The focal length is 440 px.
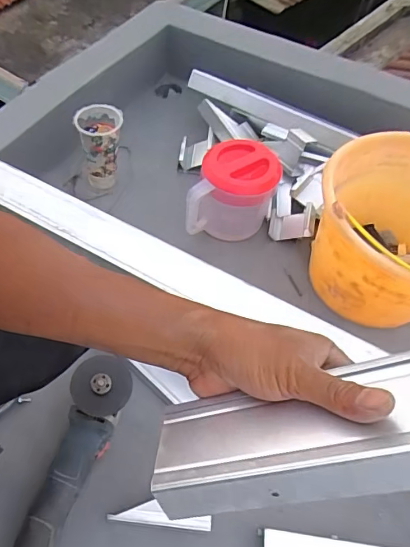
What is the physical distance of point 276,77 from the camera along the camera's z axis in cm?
113.4

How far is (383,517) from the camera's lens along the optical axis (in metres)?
0.651

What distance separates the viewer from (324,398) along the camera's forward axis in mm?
279

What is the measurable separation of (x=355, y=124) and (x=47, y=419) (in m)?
1.025

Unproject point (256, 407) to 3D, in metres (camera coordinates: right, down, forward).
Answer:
(0.033, 0.093, 0.310)

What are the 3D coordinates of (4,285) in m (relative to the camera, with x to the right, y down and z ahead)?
(-0.149, 0.009, 0.305)

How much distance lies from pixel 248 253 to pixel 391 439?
2.271ft

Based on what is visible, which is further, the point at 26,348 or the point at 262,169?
the point at 262,169

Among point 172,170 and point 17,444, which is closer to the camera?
point 17,444

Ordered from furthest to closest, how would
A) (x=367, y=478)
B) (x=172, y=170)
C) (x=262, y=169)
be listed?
(x=172, y=170) → (x=262, y=169) → (x=367, y=478)

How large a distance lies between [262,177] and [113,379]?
44.2 centimetres

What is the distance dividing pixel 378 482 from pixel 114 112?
2.582 feet

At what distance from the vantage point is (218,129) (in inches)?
41.39

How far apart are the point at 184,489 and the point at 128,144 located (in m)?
0.876

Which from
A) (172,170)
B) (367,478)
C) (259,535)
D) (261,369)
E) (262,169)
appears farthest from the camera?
(172,170)

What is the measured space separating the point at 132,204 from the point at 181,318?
698 millimetres

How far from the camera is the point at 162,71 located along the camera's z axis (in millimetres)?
1164

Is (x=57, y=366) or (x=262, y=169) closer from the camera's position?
(x=57, y=366)

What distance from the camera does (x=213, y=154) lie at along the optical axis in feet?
2.757

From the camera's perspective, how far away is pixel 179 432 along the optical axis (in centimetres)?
31.5

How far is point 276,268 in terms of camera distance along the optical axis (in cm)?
93.4

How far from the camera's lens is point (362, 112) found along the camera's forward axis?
1.182 m

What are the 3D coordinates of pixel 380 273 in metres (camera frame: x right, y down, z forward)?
(0.242, 0.002, 0.686)
